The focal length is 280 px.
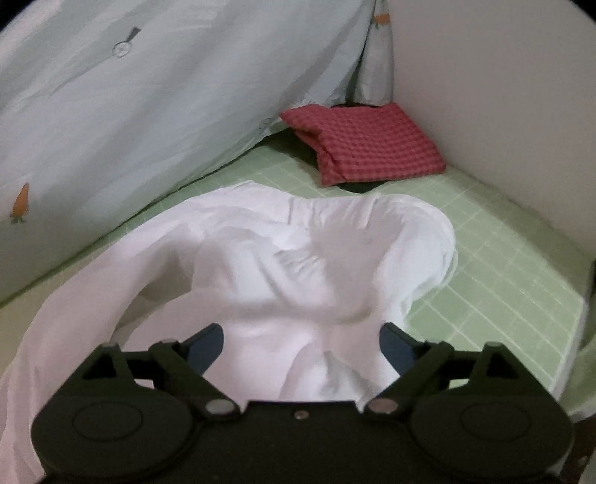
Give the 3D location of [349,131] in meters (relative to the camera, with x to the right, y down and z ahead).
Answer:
(0.079, -0.221, 0.446)

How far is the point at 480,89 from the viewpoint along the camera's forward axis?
340 mm

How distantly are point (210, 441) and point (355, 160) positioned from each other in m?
0.430

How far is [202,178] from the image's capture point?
1.689ft

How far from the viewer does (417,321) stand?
26.5cm

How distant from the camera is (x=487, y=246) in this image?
0.327m

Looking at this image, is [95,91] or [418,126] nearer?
[95,91]

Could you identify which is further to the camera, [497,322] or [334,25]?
[334,25]

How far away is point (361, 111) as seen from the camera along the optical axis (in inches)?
19.67

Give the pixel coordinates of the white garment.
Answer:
[298, 268]

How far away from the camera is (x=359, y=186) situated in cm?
43.9

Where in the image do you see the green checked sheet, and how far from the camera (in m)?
[495,261], 0.308 m

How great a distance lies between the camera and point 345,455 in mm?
41

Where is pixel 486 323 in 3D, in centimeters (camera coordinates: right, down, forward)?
(19.8, 7.1, 25.0)

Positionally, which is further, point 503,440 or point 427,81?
point 427,81

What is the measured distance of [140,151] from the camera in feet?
1.189

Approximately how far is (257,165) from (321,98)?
19.8 cm

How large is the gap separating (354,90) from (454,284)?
48.3cm

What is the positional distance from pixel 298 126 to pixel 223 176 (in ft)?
0.587
